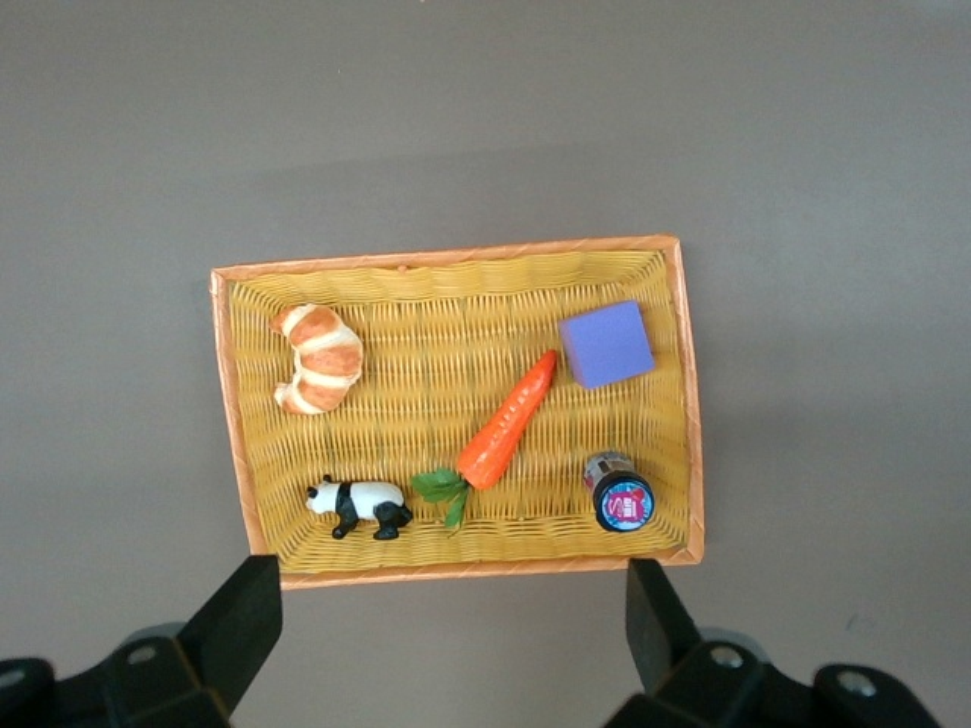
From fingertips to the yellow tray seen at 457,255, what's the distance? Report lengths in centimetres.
36 centimetres.
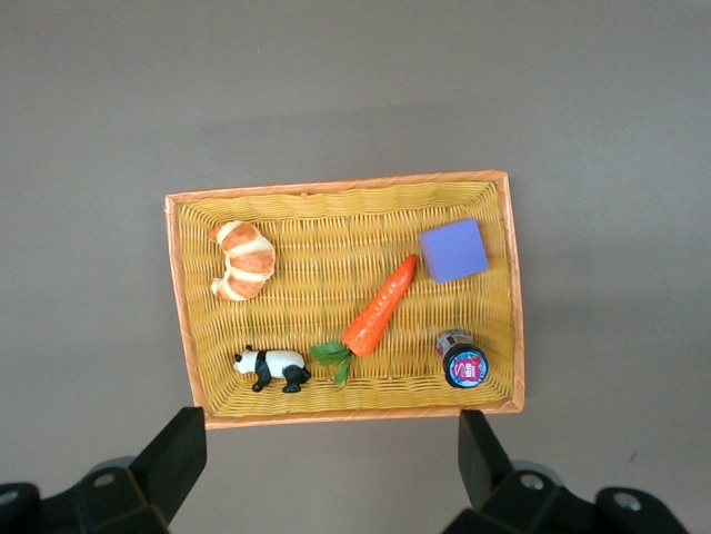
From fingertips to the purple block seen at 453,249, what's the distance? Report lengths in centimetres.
35 centimetres.
